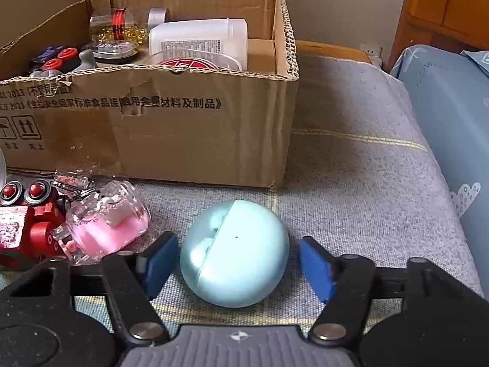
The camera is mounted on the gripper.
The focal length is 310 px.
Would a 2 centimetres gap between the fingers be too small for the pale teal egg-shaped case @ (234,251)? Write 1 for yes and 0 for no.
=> 1
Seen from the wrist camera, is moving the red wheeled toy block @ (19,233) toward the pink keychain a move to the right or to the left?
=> Right
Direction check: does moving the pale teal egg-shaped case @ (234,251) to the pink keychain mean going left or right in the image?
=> Left
